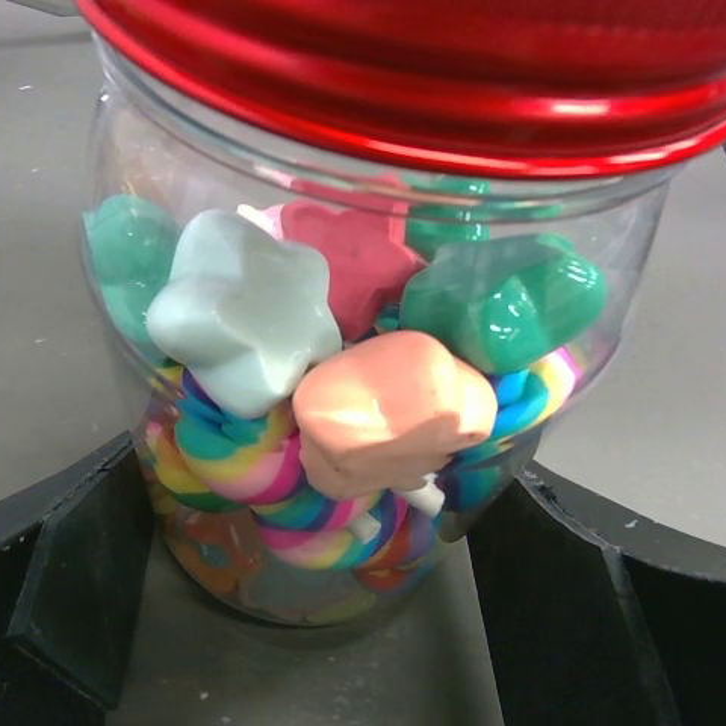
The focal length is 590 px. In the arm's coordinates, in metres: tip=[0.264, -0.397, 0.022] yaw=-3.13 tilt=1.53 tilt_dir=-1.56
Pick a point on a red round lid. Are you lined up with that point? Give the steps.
Red round lid: at (557, 89)
Going straight down, the gripper lands at: (305, 458)
Offset right in the image ~ 0.014 m
Offset up in the image ~ -0.030 m, ignoring height (the point only appears above the landing spot because of the viewpoint)
Image right, in the arm's axes = (cos(yaw), sin(yaw)) = (cos(-3.13), sin(-3.13)) = (-1.000, -0.012)
Image up, in the arm's axes = (-sin(yaw), cos(yaw)) = (0.012, -1.000)
Move = offset right * image right + offset up * image up = 0.014 * (-1.000, -0.012) + (-0.030) * (0.012, -1.000) = (-0.014, 0.030) m
Goal = tip + move = (0.264, -0.397) + (-0.014, 0.030) = (0.250, -0.367) m
Distance to move = sqrt((-0.014)**2 + 0.030**2) = 0.033 m
Lined up (within 0.02 m)? 0.033 >= 0.02, so no
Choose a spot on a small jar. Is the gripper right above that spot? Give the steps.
Small jar: at (354, 324)
Going straight down, the gripper lands at: (305, 458)
Offset right in the image ~ 0.001 m
Offset up in the image ~ -0.034 m, ignoring height (the point only appears above the landing spot because of the viewpoint)
Image right, in the arm's axes = (cos(yaw), sin(yaw)) = (cos(-3.13), sin(-3.13)) = (-1.000, -0.012)
Image up, in the arm's axes = (-sin(yaw), cos(yaw)) = (0.012, -1.000)
Move = offset right * image right + offset up * image up = 0.001 * (-1.000, -0.012) + (-0.034) * (0.012, -1.000) = (-0.001, 0.034) m
Goal = tip + move = (0.264, -0.397) + (-0.001, 0.034) = (0.263, -0.363) m
Distance to move = sqrt((-0.001)**2 + 0.034**2) = 0.034 m
Lined up (within 0.02 m)? 0.034 >= 0.02, so no
